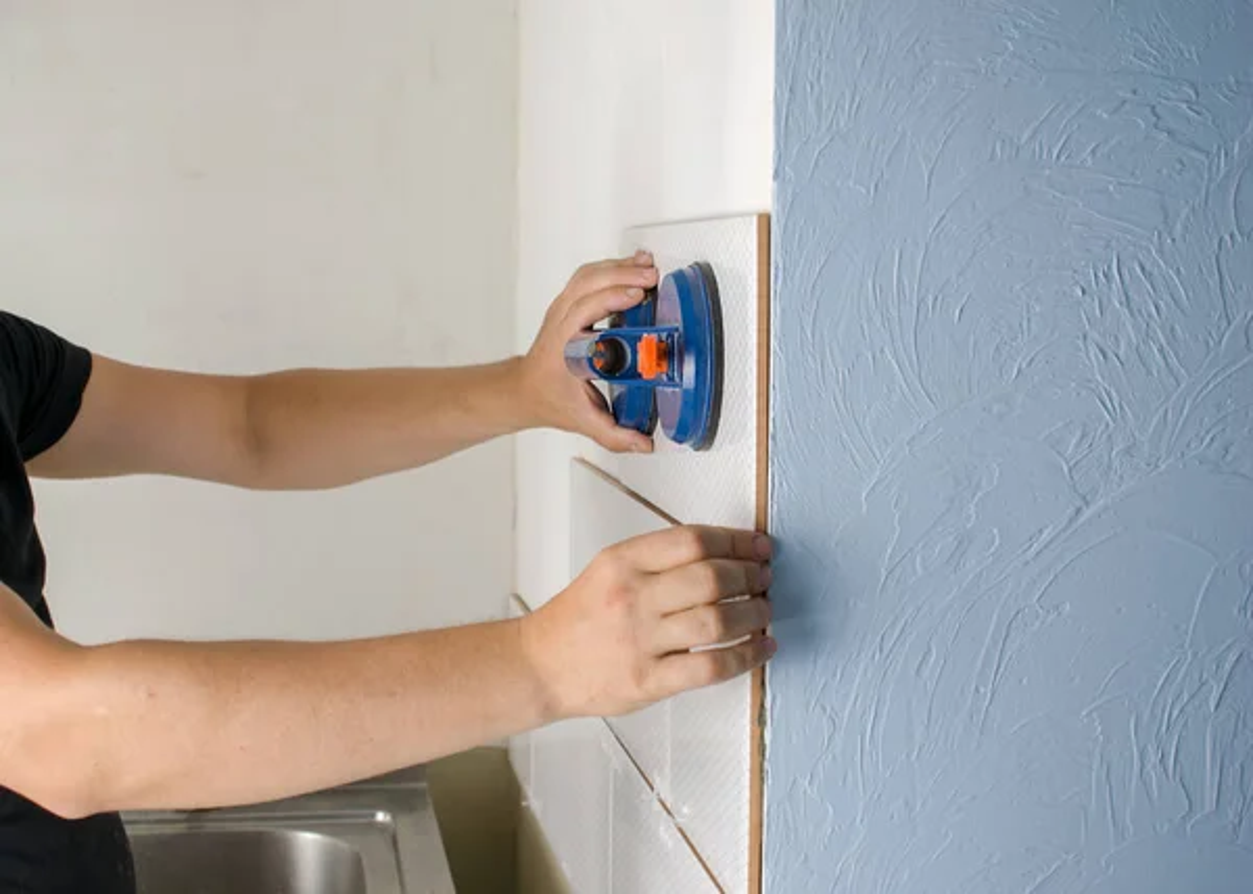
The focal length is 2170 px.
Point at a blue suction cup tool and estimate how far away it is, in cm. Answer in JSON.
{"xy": [694, 356], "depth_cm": 138.3}
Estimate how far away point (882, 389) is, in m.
1.335
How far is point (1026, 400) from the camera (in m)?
1.354
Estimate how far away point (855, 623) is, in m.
1.355
